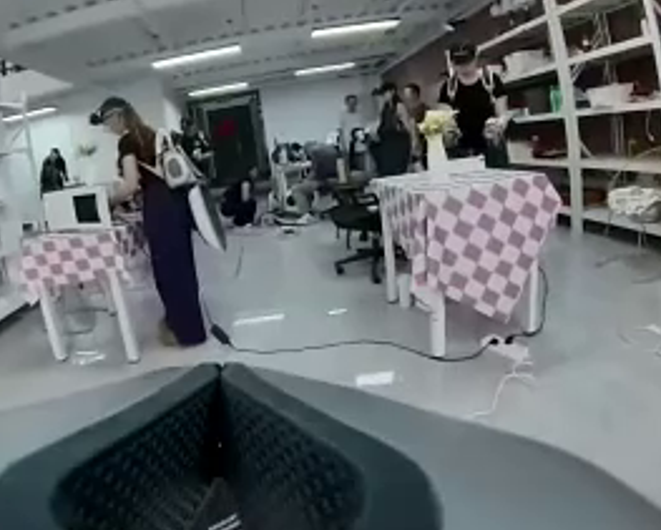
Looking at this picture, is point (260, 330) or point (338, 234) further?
point (338, 234)

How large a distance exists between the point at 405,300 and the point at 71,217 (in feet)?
6.79

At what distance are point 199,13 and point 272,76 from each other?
128.2cm

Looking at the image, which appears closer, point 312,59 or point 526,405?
point 526,405

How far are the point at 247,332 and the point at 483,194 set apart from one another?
1483 mm

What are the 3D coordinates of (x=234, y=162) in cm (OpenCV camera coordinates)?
(-126.0, -138.3, 487.9)

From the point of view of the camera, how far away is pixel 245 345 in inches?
83.15

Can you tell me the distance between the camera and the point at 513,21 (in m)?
3.35

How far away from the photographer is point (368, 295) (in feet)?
8.74

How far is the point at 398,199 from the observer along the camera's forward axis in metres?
1.88

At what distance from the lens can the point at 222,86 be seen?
14.709 ft

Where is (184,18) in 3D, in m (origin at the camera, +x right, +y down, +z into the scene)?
(-1.619, -2.915, 3.653)

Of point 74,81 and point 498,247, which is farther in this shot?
point 74,81

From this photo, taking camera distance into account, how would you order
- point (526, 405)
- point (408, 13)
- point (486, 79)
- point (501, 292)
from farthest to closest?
point (408, 13) > point (486, 79) > point (501, 292) > point (526, 405)

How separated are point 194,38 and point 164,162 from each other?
3.56m

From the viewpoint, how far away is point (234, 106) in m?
4.66

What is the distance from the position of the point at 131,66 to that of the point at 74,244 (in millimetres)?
3616

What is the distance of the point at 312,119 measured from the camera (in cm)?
487.8

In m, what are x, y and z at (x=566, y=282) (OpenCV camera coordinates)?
(1.522, 0.151, 2.423)

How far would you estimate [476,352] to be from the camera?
185.2 cm

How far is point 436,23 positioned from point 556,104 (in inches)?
98.51

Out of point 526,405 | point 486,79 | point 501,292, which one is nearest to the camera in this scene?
point 526,405

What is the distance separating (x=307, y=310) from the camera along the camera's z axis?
250.9 cm
